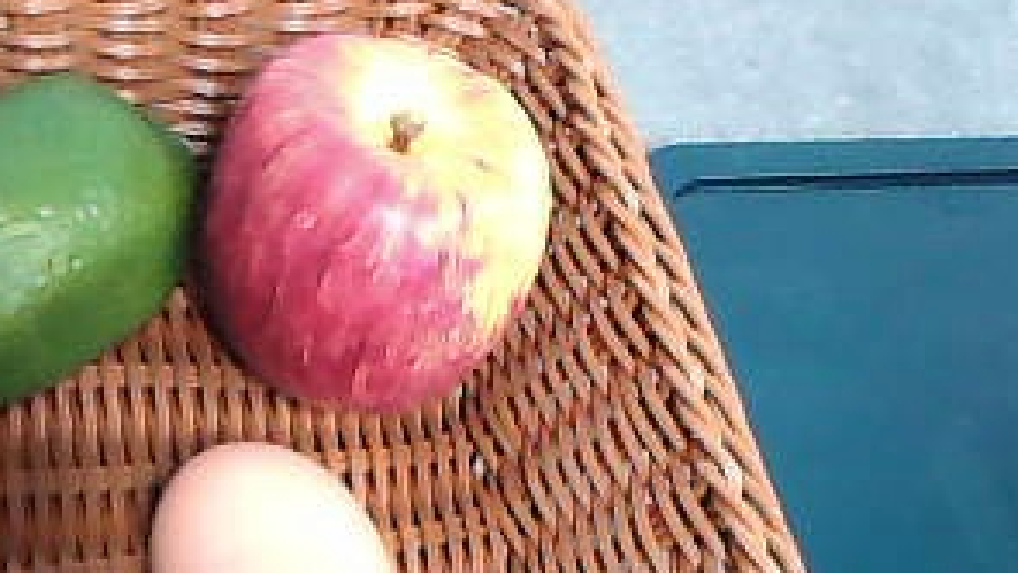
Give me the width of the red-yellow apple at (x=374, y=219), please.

6.7 centimetres

